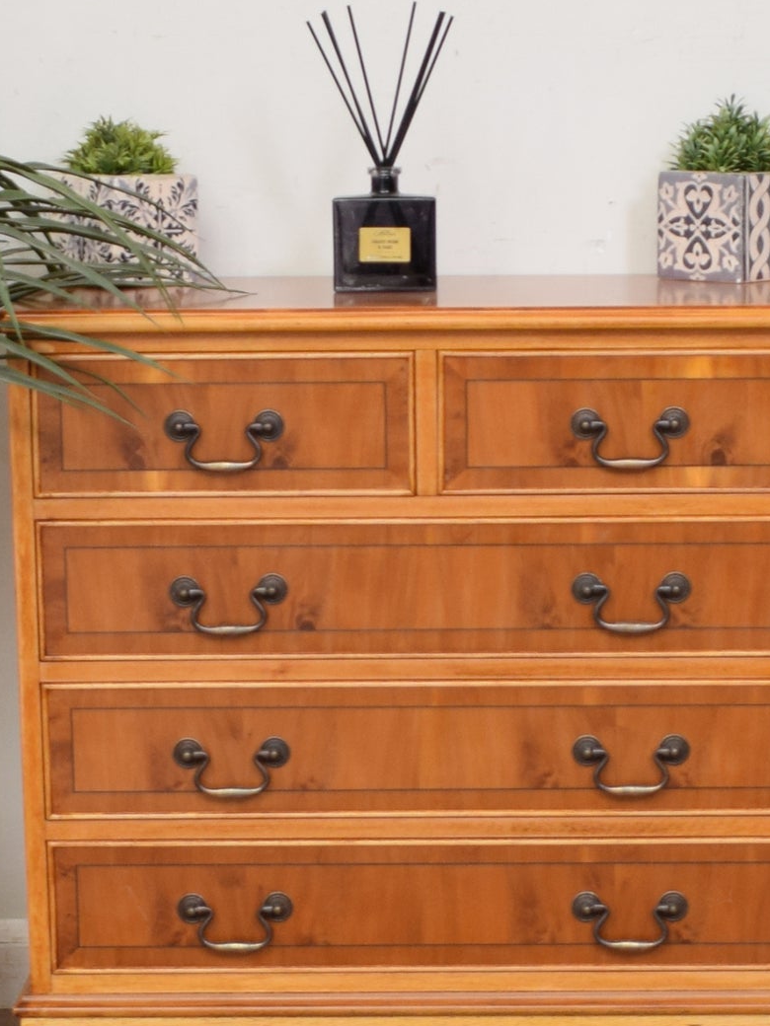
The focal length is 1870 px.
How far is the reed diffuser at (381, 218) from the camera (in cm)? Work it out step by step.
Edge pixels: (411, 3), (411, 293)
Real size ~ 36.1 cm
Size in the image = 293 - 3 = 290 px
Distance from the camera = focal length * real size / size in the image = 1870 * 36.1 / 290 = 232.8 cm
